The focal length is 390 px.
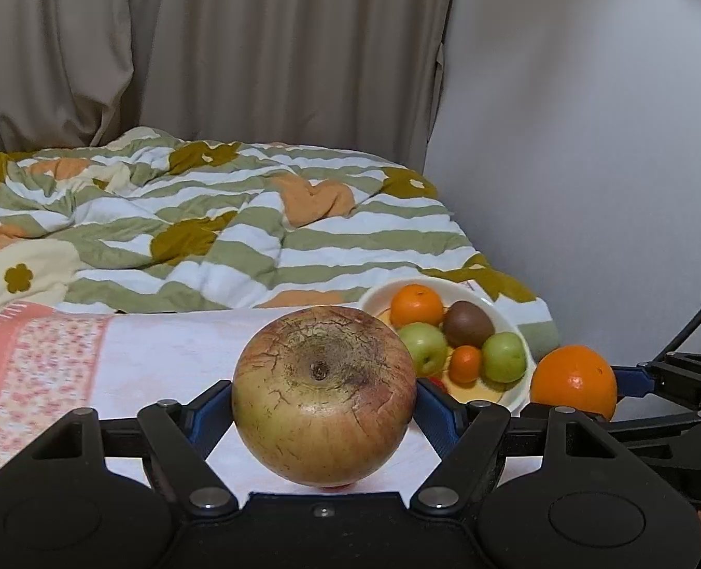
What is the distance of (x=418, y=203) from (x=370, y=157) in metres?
0.377

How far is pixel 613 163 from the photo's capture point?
2.252 feet

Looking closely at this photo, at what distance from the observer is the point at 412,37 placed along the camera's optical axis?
4.071 feet

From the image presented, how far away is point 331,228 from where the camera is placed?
94.1cm

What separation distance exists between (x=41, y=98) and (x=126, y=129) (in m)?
0.372

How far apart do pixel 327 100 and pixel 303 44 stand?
25.1cm

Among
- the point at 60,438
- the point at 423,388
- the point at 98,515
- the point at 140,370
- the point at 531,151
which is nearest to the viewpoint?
the point at 98,515

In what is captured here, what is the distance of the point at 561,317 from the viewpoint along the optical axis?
2.900 feet

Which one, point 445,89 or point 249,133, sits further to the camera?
point 249,133

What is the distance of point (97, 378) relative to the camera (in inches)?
11.98

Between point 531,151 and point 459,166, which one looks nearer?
point 531,151

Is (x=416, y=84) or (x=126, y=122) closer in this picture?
(x=126, y=122)

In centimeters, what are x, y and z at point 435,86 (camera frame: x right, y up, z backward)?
(32.6, 73.9, -128.7)

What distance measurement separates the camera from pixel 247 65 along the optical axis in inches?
47.37

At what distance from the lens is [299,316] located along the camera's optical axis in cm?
14.3

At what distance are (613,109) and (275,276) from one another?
844 millimetres

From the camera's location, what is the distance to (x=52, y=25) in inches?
29.83

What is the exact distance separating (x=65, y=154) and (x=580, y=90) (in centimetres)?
152.4

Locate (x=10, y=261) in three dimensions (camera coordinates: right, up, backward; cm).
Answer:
(-69.9, 5.5, -57.0)

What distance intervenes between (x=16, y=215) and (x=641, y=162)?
1.438 m

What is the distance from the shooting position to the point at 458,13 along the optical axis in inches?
43.55

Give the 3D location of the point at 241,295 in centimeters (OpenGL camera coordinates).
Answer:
(-19.4, -1.9, -67.5)

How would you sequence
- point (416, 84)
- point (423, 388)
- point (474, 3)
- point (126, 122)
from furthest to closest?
point (416, 84) > point (126, 122) > point (474, 3) > point (423, 388)
